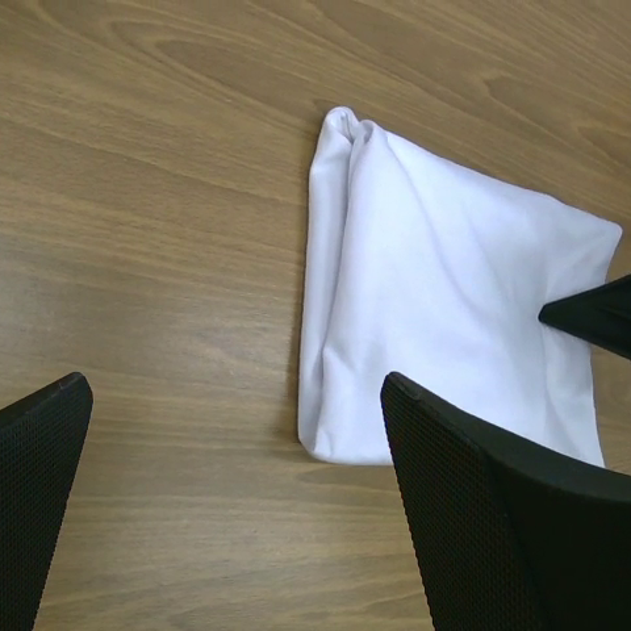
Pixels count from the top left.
Is the gripper currently to the right of the white cloth at [437, 259], so that it must move left?
No
How far should the end effector advance along its axis to be level with the white cloth at [437, 259]? Report lengths in centimeters.
13.7
